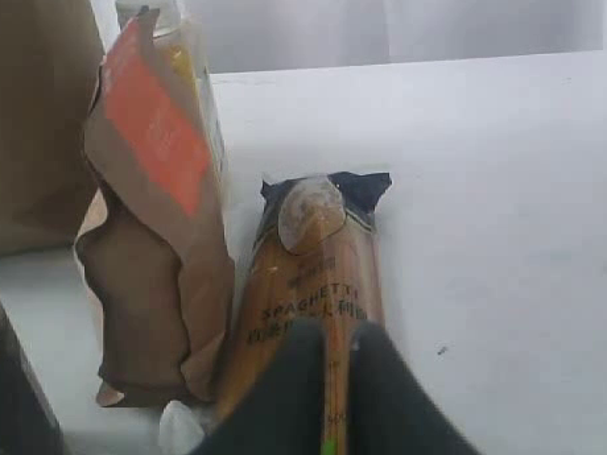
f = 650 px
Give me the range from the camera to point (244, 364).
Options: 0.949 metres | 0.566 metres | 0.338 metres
0.338 metres

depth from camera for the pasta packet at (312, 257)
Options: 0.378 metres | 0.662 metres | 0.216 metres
0.378 metres

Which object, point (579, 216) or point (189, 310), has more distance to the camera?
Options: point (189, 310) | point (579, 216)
point (579, 216)

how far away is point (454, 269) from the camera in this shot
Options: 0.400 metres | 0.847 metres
0.400 metres

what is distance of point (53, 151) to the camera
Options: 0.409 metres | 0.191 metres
0.409 metres

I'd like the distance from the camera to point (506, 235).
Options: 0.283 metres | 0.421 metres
0.421 metres

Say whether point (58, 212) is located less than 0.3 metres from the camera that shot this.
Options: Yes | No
No

